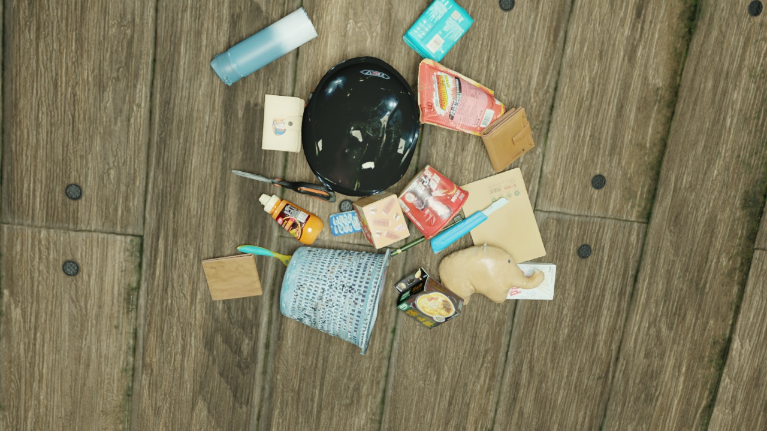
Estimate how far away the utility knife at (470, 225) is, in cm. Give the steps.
Opposite edges: (431, 248), (506, 198)
True span across the line of sight: about 20.0 cm
Span in the image = sqrt((506 - 431)^2 + (248 - 198)^2) = 90 px
Focal length: about 550 px
Distance from the camera = focal length * true span / span in the image = 550 * 20.0 / 90 = 122.2 cm
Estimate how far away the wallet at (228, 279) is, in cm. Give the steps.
Opposite edges: (206, 281), (258, 273)
True span across the line of sight: about 11.4 cm
Span in the image = sqrt((258 - 206)^2 + (281 - 273)^2) = 53 px
Distance from the camera = focal length * true span / span in the image = 550 * 11.4 / 53 = 118.3 cm
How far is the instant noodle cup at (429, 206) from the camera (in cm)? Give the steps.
Opposite edges: (450, 179), (411, 221)
True span across the line of sight: about 12.3 cm
Span in the image = sqrt((450 - 411)^2 + (221 - 179)^2) = 57 px
Distance from the camera = focal length * true span / span in the image = 550 * 12.3 / 57 = 118.7 cm
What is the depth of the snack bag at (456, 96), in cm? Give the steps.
Opposite edges: (418, 68), (505, 111)
True span across the line of sight: about 19.8 cm
Span in the image = sqrt((505 - 418)^2 + (111 - 68)^2) = 97 px
Distance from the camera = focal length * true span / span in the image = 550 * 19.8 / 97 = 112.3 cm
